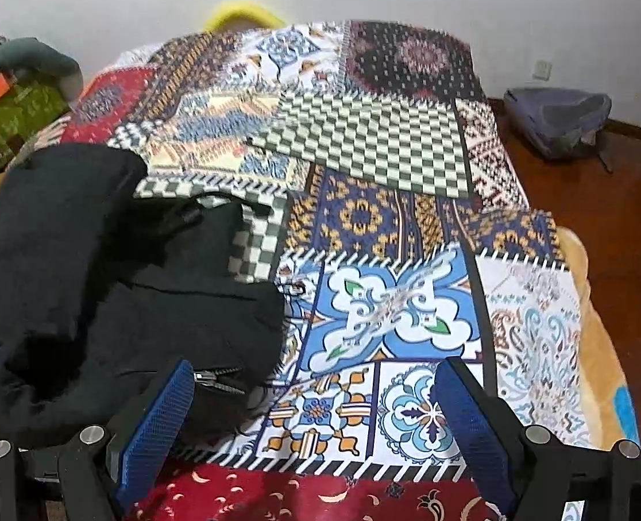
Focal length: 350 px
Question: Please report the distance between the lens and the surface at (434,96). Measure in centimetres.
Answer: About 50.3 centimetres

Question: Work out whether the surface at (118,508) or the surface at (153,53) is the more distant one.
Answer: The surface at (153,53)

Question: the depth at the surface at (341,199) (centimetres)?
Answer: About 39.0 centimetres

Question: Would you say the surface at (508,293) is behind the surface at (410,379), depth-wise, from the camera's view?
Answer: Yes

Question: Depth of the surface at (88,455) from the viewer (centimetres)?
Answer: About 5.9 centimetres

